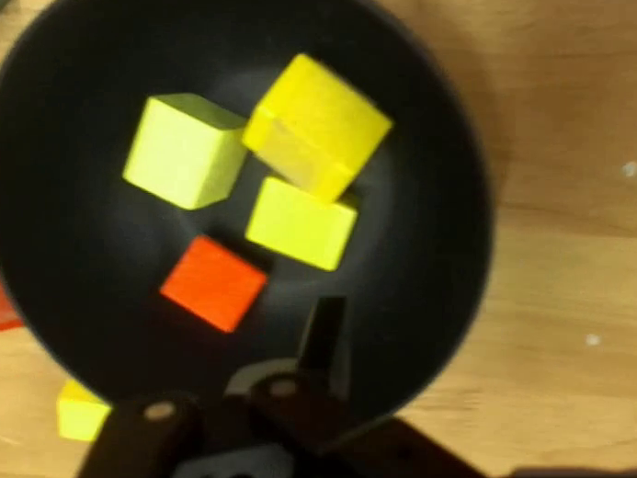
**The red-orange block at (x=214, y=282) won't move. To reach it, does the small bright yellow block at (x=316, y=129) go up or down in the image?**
down

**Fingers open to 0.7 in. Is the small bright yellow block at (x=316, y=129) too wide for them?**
yes

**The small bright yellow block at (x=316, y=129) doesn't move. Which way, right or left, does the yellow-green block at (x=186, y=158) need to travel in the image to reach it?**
right

